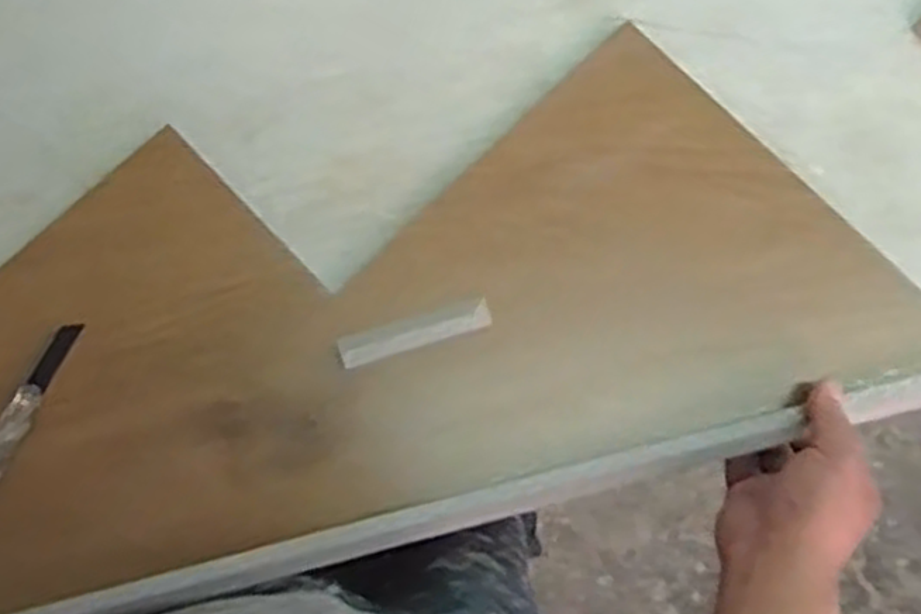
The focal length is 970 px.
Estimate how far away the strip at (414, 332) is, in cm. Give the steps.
Edge pixels: (338, 356), (489, 309)
Actual span ≈ 10.0 cm
Span in pixels = √((489 - 338)² + (356 - 309)²) = 158 px
Depth = focal length · actual span / span in pixels = 970 · 10.0 / 158 = 61.4 cm
